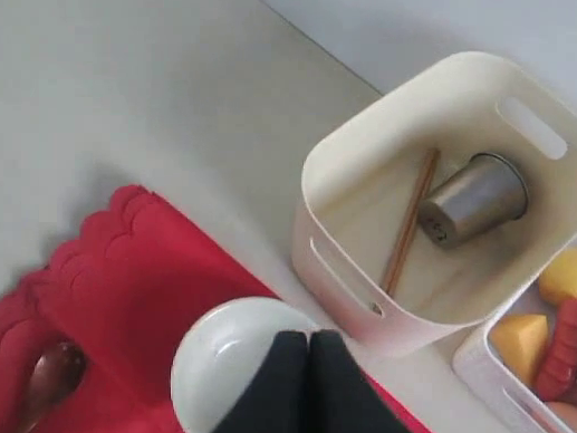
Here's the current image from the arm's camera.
Planning a pinch grasp on the cup located at 483,195: how wide is it? Answer in a sentence. Answer: Side to side, the width of the cup located at 483,195 is about 0.065 m.
Please give distance of the white basket located at 359,172 from the cup located at 483,195. Answer in a sentence. Answer: In the real scene, the white basket located at 359,172 and the cup located at 483,195 are separated by 0.119 m, point to point.
What's the real length of the cup located at 483,195, longest dimension? Answer in a sentence. Answer: End to end, the cup located at 483,195 spans about 0.105 m.
